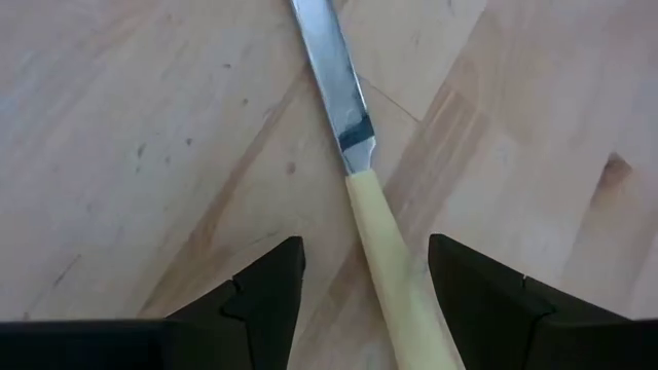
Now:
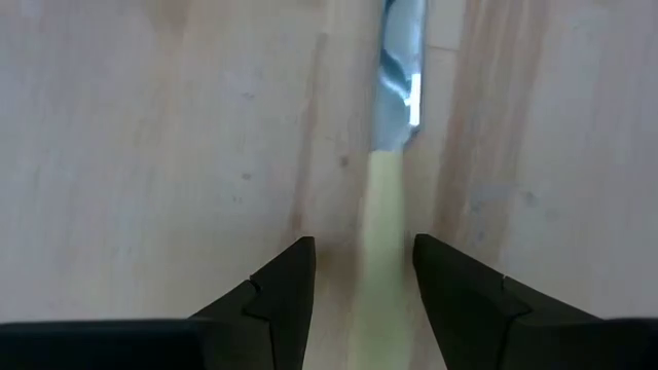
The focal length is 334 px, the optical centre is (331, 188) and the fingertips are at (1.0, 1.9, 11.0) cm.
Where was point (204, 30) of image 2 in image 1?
out of view
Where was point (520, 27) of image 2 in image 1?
[467, 129]
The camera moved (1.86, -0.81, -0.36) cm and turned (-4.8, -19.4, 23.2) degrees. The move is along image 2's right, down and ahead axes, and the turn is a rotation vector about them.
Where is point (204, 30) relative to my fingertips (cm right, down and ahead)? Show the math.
In image 1: out of view, so can't triangulate
Depth ≈ 10.9 cm
Right of the camera = (x − centre x) × depth / focal length = (204 − 331) × 10.9 / 334 = -4.1 cm
Down from the camera = (y − centre y) × depth / focal length = (30 − 188) × 10.9 / 334 = -5.2 cm
From the fingertips = (right, down, depth) − fingertips = (-4.1, -5.2, 10.9) − (1.0, 1.9, 11.0) = (-5.1, -7.1, -0.1) cm
Between the fingers? no
